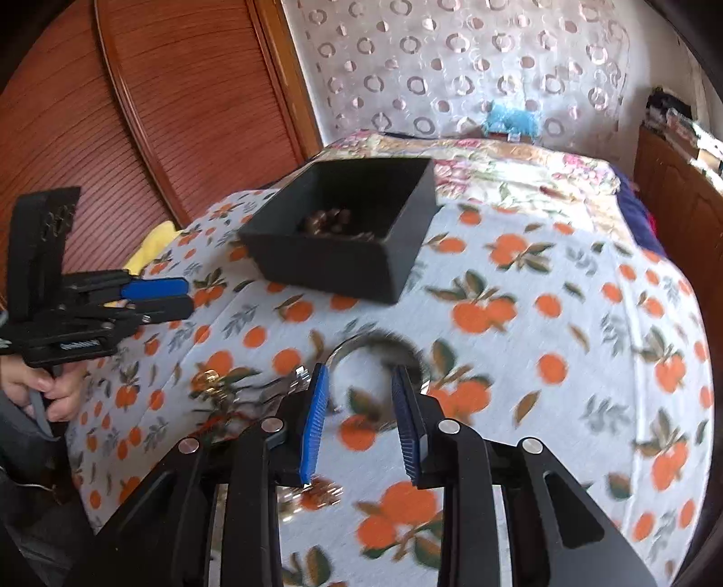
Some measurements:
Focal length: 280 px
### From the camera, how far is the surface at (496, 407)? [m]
Approximately 0.131 m

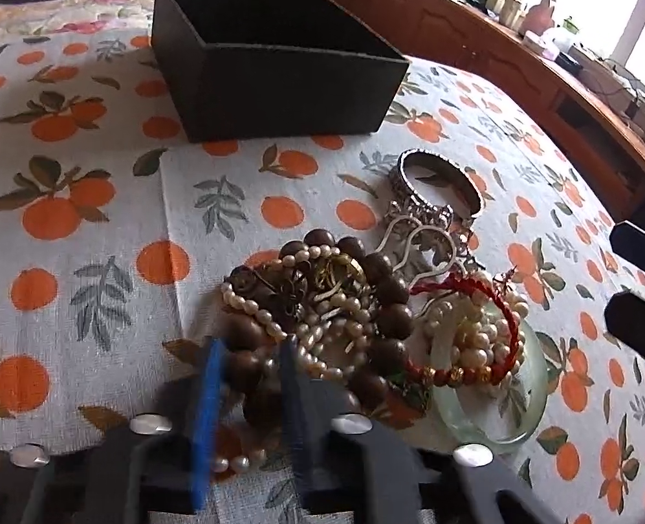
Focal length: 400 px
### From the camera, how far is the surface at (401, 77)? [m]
Approximately 0.220 m

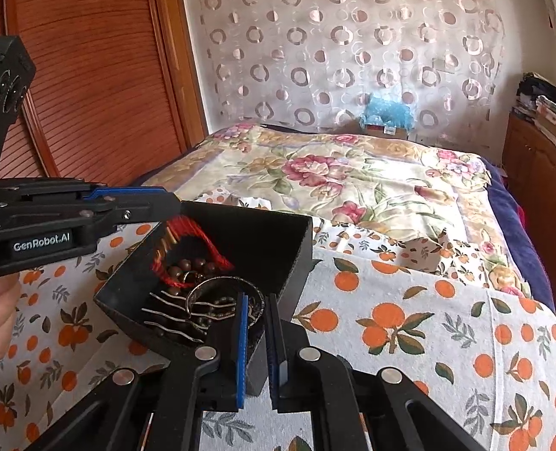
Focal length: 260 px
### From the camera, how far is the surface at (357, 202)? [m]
Approximately 0.803 m

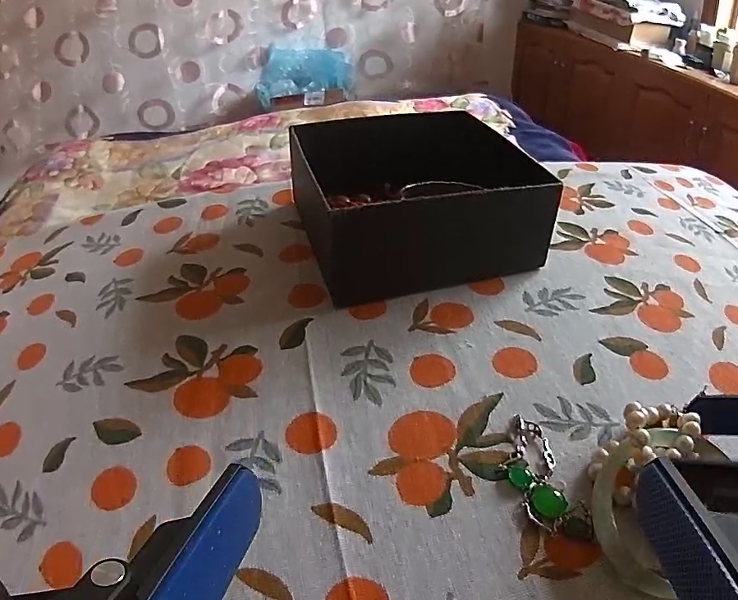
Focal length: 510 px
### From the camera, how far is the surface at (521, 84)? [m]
Approximately 2.111 m

